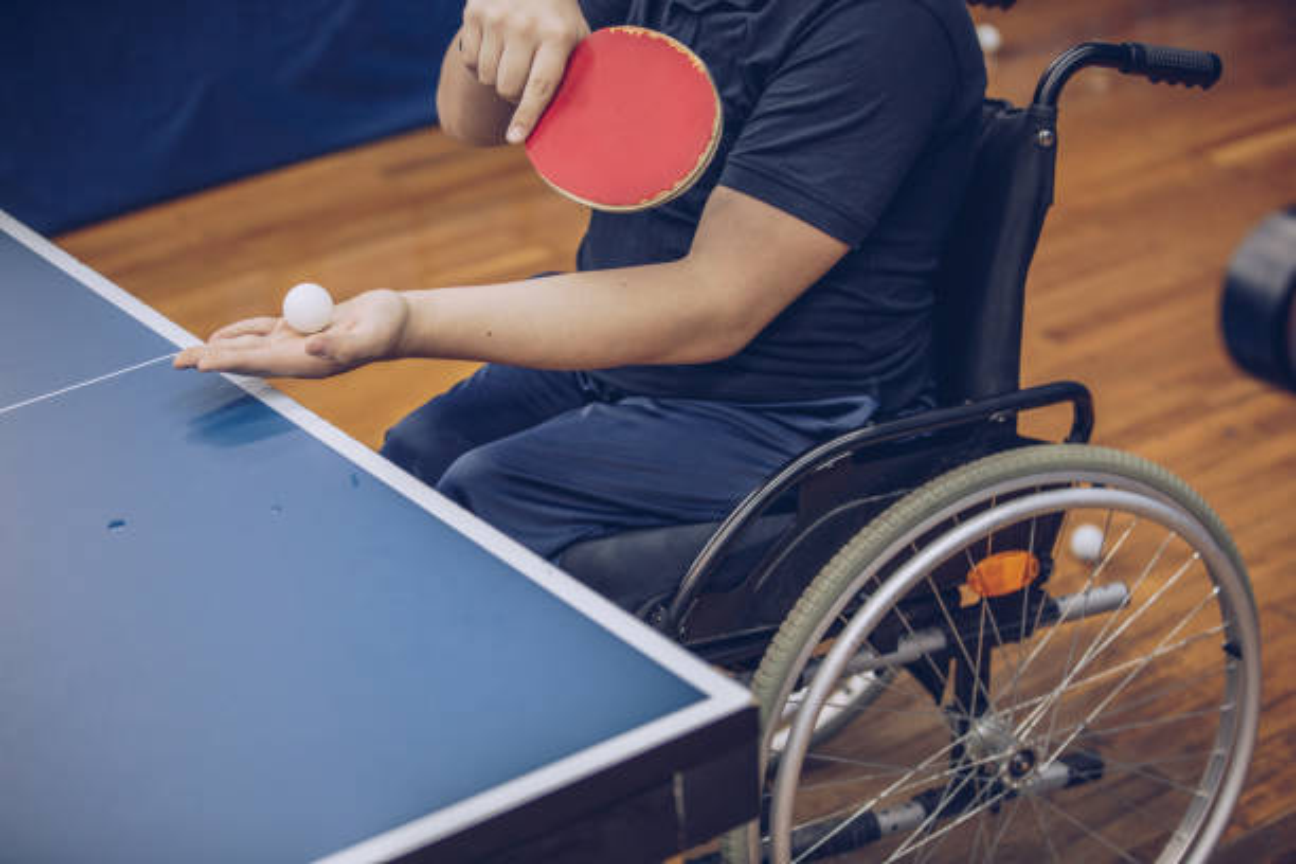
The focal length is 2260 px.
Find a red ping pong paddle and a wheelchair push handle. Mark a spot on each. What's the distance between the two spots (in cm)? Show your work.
Red ping pong paddle: at (627, 121), depth: about 184.6 cm
Wheelchair push handle: at (1131, 64), depth: about 198.5 cm
Difference in the image plane: about 44.6 cm
Depth difference = 198.5 - 184.6 = 13.9 cm
Distance = sqrt(difference in the image plane^2 + depth difference^2) = sqrt(44.6^2 + 13.9^2) = 46.7 cm
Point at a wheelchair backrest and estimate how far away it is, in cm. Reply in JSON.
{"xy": [994, 253], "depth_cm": 199.6}
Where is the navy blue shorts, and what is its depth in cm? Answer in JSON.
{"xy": [600, 454], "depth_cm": 200.3}
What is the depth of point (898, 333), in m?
2.028
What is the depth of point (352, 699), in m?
1.576
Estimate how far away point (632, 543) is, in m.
1.974
